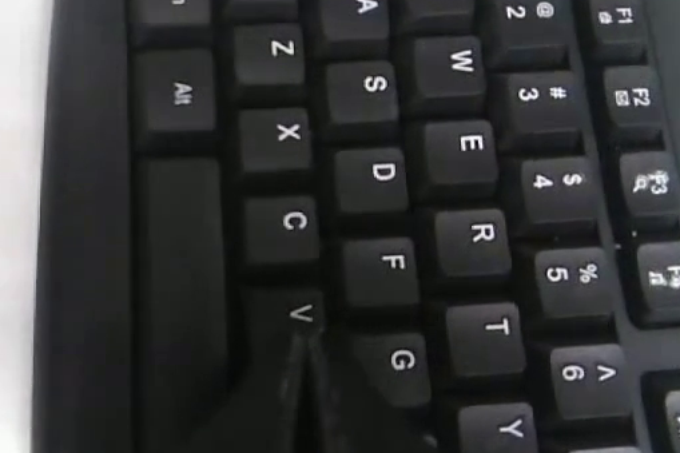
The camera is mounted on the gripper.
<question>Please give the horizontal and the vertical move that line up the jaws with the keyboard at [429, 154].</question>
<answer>Right 26 mm / up 41 mm.</answer>
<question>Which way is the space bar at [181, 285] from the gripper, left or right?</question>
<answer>Left.</answer>
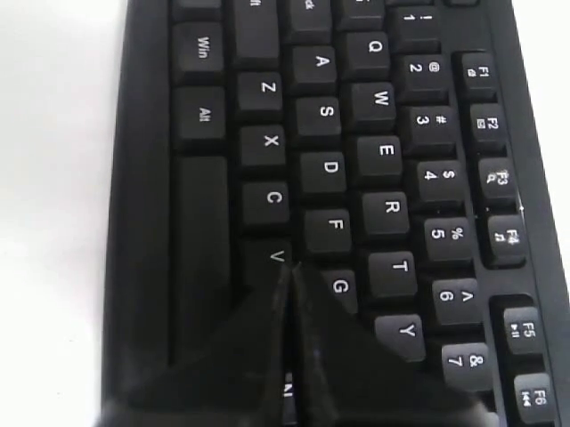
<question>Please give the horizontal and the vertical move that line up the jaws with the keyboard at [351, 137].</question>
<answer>Right 21 mm / up 41 mm.</answer>
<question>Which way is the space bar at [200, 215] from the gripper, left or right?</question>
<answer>Left.</answer>
